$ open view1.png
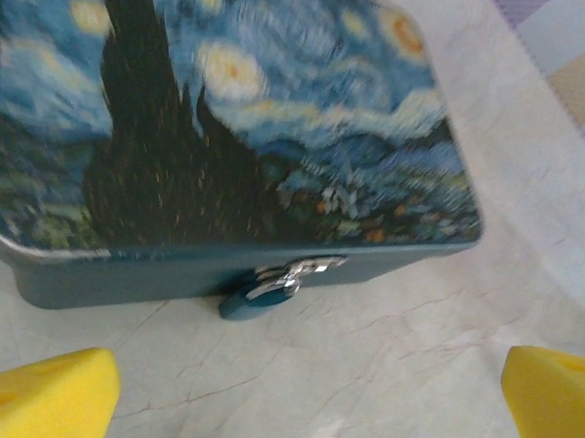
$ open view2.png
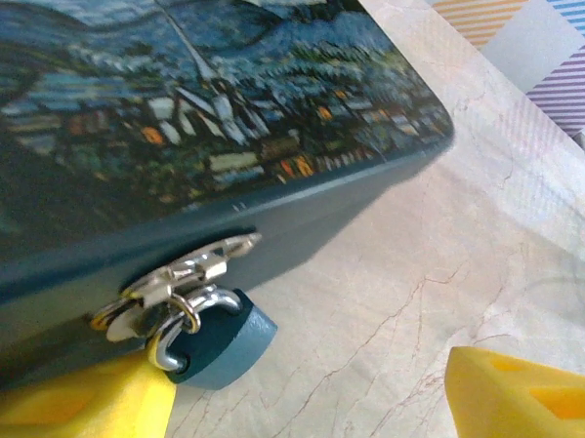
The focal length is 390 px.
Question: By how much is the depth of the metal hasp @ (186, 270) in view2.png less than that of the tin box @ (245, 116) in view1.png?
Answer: 0.06 meters

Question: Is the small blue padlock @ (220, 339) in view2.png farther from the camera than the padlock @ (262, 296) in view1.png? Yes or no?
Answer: no

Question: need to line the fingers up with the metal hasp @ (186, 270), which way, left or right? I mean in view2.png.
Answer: left

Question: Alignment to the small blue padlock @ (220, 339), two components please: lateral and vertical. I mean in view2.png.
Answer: left 0.02 meters and up 0.01 meters

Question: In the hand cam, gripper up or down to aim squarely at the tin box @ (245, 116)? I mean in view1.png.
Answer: up

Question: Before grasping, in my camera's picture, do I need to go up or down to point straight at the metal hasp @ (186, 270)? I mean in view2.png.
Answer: up

